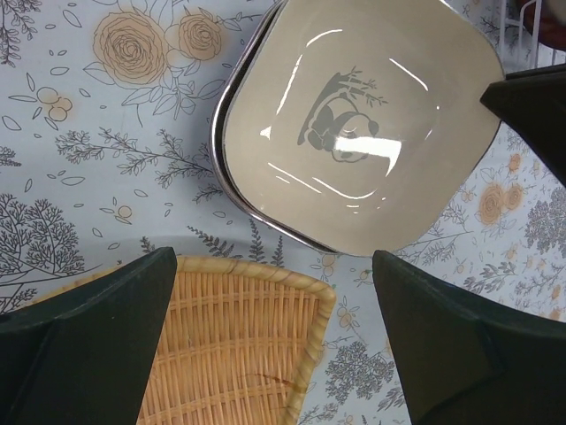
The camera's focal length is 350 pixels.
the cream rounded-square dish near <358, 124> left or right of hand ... Right.
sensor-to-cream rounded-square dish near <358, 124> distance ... 223 mm.
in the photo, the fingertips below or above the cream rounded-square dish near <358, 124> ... Below.
